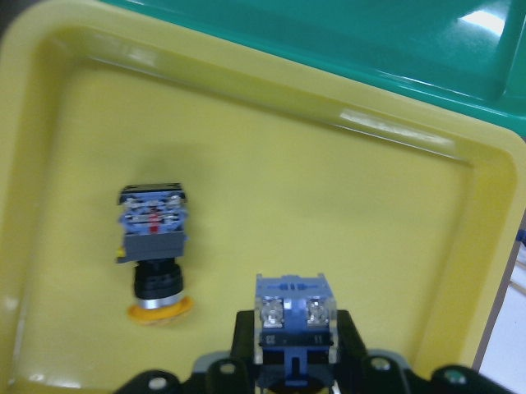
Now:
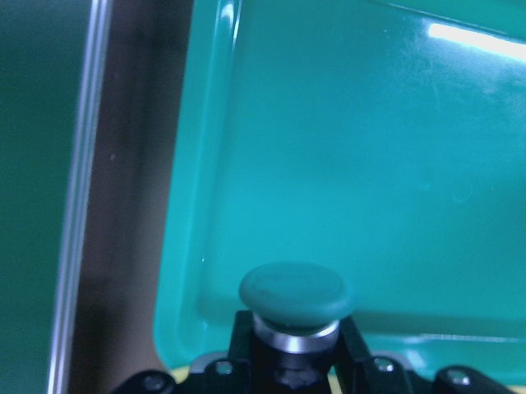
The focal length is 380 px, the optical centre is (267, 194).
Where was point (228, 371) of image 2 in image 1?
on the gripper
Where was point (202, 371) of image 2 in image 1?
on the gripper
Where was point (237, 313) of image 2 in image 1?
on the gripper
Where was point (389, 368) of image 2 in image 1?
on the gripper
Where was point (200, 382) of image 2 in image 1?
on the gripper
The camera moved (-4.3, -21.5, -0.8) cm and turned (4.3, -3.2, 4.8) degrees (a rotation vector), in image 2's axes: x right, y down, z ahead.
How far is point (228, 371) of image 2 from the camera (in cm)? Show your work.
In image 1: it moves with the camera, so can't triangulate
Depth by eye ≈ 11.0 cm
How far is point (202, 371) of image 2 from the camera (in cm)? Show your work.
In image 1: it moves with the camera, so can't triangulate
Depth by eye ≈ 11.5 cm
